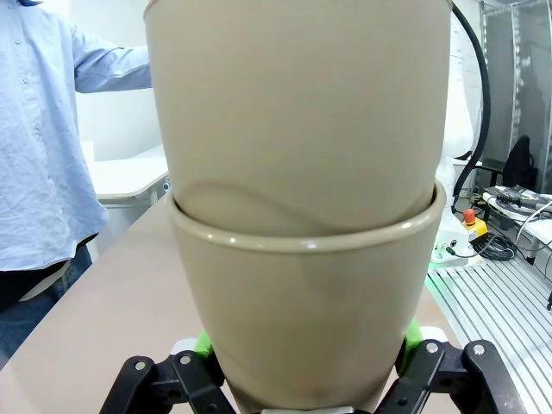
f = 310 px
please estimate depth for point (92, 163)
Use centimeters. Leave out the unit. 136.3
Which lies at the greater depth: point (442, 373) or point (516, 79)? point (516, 79)
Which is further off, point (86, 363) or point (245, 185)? point (86, 363)
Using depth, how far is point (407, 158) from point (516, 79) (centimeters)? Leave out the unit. 403.2
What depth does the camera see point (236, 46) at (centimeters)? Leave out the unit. 5.0
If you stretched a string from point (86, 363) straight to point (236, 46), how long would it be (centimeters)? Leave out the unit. 41.1
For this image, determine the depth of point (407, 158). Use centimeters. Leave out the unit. 6.0
